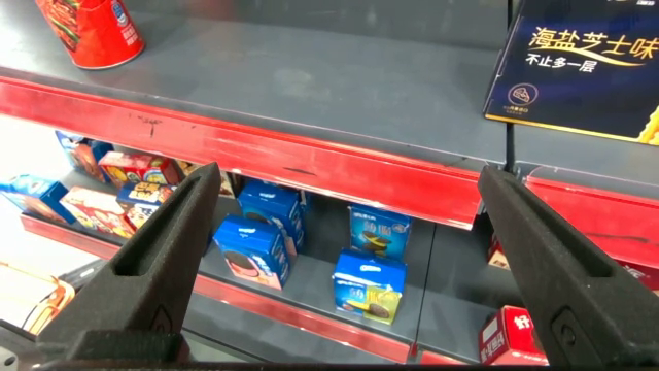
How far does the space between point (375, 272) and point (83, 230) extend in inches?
23.57

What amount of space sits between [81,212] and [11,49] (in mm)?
363

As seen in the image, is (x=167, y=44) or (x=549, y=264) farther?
(x=167, y=44)

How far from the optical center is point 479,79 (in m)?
0.294

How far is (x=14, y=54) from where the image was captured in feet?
1.184

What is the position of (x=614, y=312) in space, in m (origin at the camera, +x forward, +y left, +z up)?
(0.066, -0.057, -0.026)

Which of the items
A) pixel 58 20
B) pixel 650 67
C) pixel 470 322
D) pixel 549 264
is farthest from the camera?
pixel 470 322

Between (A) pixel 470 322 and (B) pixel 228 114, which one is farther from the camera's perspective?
(A) pixel 470 322

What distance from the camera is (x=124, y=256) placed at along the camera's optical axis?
78mm

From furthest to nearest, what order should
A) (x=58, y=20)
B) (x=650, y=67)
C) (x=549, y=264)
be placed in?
(x=58, y=20), (x=650, y=67), (x=549, y=264)

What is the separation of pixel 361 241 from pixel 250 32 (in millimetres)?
375

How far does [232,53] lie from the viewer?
340 millimetres

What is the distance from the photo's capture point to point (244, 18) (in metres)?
0.387

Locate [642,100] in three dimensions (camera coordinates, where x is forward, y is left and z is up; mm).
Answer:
(228, -214, 58)

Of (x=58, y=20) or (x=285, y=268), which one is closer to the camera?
(x=58, y=20)

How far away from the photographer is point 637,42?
0.214m

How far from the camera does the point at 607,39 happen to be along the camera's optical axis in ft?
0.713

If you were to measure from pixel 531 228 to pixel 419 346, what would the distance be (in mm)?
528

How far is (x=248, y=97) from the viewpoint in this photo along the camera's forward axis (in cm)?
29.3

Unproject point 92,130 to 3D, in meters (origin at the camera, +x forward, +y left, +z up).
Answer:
(0.327, 0.234, 0.054)

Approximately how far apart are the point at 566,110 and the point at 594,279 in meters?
0.221

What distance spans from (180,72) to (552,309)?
0.341 metres

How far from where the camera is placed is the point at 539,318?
8.7 centimetres
